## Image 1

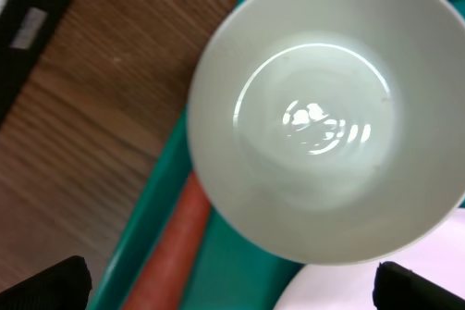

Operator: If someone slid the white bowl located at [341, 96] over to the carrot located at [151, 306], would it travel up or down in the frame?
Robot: down
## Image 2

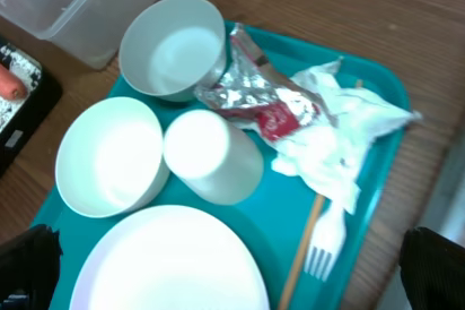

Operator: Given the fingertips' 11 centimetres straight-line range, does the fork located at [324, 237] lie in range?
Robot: no
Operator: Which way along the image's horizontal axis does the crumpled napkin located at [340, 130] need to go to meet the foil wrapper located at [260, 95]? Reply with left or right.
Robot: left
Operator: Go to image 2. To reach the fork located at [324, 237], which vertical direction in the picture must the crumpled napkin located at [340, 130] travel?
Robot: down
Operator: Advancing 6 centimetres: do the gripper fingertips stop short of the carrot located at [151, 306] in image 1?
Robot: no
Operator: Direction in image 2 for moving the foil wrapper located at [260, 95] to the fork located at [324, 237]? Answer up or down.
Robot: down
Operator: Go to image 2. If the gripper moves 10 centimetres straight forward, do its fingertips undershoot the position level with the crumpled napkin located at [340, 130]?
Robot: yes
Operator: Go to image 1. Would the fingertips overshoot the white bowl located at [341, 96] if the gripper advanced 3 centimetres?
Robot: no
